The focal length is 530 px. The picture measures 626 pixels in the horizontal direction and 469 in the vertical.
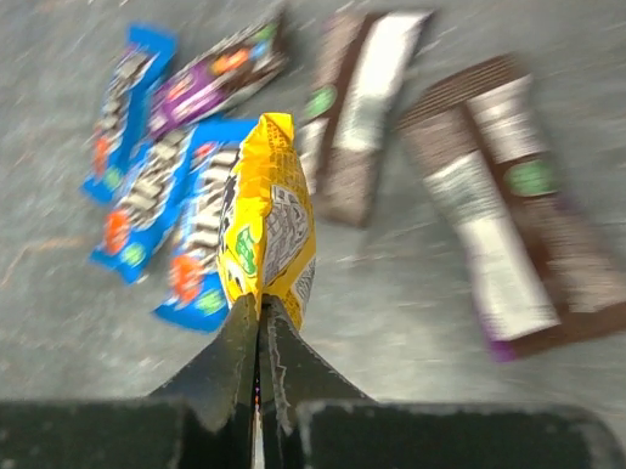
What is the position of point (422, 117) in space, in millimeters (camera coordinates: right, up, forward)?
(55, 60, 275)

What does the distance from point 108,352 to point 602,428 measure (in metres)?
0.38

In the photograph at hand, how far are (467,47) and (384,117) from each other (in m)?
0.06

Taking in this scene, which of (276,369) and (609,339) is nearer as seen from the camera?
(276,369)

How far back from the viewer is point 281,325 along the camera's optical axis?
11.6 centimetres

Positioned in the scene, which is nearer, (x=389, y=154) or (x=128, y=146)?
(x=389, y=154)

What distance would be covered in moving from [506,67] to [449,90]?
0.090 feet

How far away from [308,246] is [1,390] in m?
0.38

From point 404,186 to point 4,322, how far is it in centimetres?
36.1

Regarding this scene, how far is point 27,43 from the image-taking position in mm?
515

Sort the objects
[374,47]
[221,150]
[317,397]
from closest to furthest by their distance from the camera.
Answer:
1. [317,397]
2. [374,47]
3. [221,150]

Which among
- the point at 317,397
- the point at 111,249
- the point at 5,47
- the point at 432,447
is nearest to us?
the point at 432,447

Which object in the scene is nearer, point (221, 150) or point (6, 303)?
point (221, 150)

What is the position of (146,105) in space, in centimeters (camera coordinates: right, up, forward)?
(-12.1, 9.4, 37.2)

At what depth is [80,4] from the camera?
48.3 centimetres

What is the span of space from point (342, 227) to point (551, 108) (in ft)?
0.39

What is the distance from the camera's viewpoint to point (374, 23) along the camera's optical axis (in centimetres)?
30.0

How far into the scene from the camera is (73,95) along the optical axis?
0.46 meters

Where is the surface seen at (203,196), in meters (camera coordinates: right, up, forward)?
(-0.068, 0.024, 0.321)

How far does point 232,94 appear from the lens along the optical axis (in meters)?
0.34

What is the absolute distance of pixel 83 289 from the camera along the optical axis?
0.39m

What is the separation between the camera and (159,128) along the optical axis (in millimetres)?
349

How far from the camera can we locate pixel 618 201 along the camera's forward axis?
0.24 m
